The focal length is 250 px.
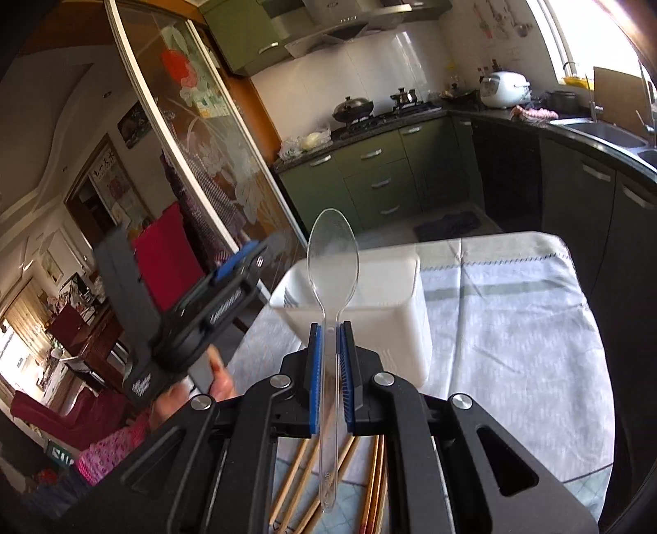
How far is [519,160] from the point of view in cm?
79.4

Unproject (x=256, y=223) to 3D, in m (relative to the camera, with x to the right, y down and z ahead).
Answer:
(-0.355, -0.241, 1.231)

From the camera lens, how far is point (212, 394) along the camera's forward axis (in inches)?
6.76

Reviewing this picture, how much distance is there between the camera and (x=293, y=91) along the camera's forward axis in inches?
66.97

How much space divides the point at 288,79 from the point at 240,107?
56.6 centimetres

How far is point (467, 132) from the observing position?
1.180 m

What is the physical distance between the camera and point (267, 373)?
38.1 centimetres

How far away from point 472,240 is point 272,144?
5.942ft

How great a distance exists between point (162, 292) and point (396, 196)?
5.101ft

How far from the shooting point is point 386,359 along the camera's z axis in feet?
0.777

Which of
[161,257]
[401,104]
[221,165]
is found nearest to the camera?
[161,257]

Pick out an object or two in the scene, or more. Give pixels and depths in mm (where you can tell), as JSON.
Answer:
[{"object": "holder", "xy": [394, 296]}, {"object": "clear plastic spoon", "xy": [333, 263]}, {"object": "tablecloth", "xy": [513, 329], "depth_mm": 255}]

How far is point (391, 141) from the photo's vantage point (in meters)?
1.460

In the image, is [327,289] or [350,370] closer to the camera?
[350,370]

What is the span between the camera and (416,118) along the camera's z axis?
1.350 metres

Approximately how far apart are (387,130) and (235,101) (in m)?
1.043

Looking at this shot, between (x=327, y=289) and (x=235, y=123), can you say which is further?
(x=235, y=123)

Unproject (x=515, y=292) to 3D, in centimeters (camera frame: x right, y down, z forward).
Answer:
(27.6, 3.1, 29.3)
